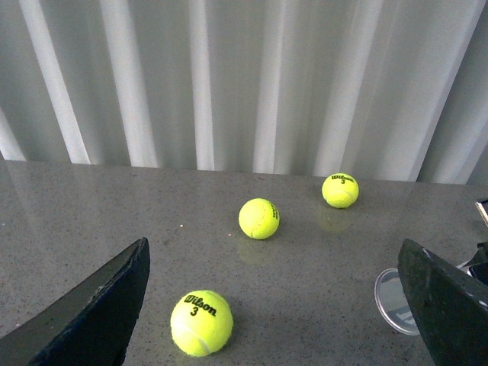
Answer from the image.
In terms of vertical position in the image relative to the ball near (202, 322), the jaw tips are further up.
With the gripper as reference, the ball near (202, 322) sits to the left.
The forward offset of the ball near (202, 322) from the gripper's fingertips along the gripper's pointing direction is 12.1 centimetres.
